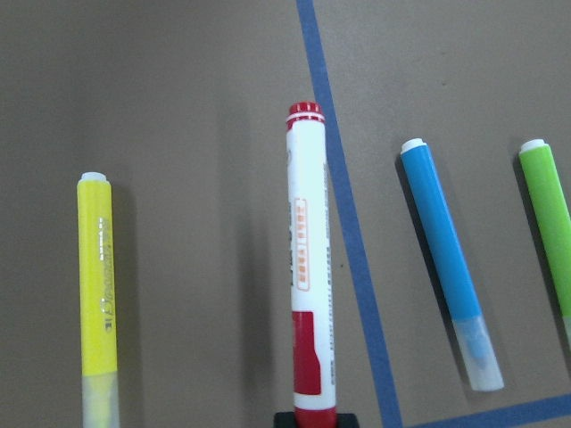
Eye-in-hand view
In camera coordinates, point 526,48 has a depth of 255 mm.
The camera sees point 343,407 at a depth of 202 mm.
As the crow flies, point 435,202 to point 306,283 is 108 mm.
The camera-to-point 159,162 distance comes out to 222 mm.
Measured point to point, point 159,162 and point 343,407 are 157 mm apart.
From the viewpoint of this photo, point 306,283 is 138 mm away.
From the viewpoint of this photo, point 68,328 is 201 mm away.
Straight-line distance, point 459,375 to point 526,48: 200 mm.
